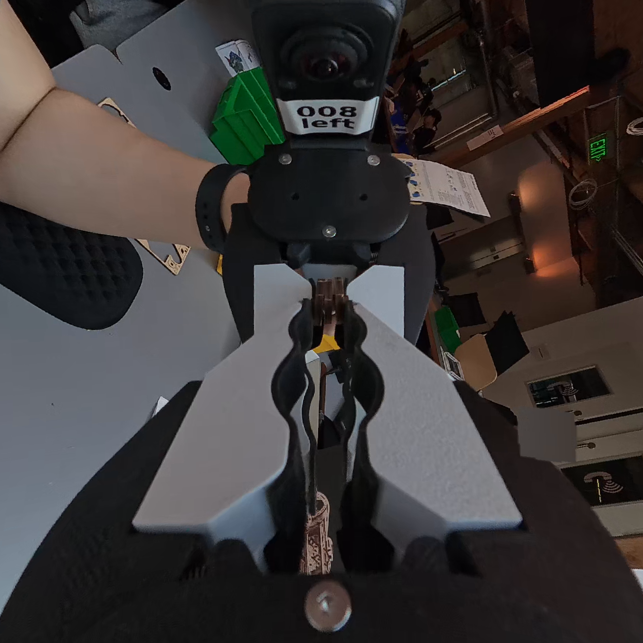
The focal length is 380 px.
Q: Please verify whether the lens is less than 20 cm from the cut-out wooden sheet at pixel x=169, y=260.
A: no
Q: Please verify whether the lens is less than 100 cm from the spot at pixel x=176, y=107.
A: yes
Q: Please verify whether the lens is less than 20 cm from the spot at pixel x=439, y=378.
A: yes
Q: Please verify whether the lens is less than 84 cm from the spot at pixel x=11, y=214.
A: yes
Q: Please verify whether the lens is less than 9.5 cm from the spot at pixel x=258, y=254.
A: no
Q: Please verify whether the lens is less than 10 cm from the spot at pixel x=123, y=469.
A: yes
